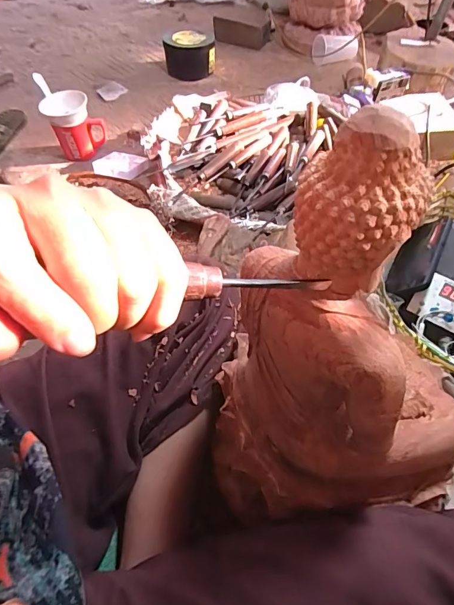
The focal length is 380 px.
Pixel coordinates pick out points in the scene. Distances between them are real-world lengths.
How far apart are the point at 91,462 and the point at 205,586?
166 millimetres

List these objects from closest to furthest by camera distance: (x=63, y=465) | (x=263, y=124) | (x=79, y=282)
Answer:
(x=79, y=282) < (x=63, y=465) < (x=263, y=124)

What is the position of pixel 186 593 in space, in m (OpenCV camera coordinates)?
(-0.027, 0.197, 0.271)

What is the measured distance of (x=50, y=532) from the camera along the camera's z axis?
299 millimetres

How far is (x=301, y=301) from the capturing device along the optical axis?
0.727ft

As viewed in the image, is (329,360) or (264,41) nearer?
(329,360)

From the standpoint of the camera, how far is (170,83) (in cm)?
108.0

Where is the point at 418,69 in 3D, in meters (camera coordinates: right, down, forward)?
(0.450, -0.550, 0.849)

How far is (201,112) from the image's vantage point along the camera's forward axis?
0.807m

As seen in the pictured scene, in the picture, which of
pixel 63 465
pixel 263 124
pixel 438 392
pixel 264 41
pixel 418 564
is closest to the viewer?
pixel 418 564

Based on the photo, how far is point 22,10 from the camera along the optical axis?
1.466 metres

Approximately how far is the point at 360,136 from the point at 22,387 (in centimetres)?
38.2

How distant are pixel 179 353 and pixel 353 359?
24.3cm

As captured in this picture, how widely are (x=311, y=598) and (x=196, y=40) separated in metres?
1.218

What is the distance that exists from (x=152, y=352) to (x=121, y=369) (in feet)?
0.119

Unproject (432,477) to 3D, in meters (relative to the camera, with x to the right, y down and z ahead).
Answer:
(0.170, 0.144, 0.316)

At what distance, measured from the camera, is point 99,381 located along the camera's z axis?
0.395m

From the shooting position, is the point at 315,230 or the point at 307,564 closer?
the point at 315,230

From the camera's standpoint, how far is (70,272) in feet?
0.400

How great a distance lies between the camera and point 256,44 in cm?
118.3

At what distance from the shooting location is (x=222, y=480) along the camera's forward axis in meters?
0.410

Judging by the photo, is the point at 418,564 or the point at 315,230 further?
the point at 418,564

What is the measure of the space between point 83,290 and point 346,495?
0.284 meters
